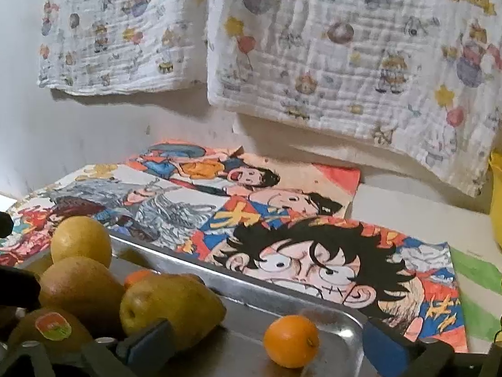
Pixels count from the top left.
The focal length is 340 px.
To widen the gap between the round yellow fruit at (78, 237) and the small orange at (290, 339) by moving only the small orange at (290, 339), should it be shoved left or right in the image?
right
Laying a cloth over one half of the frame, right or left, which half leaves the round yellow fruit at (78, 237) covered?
left
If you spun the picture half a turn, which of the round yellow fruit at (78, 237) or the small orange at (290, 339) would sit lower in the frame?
the round yellow fruit
